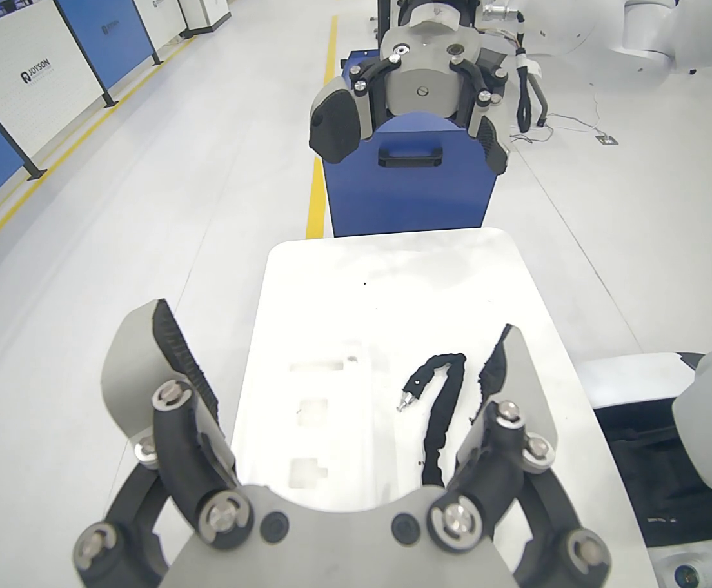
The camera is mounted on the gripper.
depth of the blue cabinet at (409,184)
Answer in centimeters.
The depth is 75.8 cm.
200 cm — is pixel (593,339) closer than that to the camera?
yep
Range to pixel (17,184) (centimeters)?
Somewhere near 235.6 cm.
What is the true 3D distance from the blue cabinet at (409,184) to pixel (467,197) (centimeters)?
14.8 cm or so.
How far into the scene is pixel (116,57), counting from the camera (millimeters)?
Roughly 3410 mm.
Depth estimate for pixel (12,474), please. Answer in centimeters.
The camera is 99.9 cm from pixel (12,474).
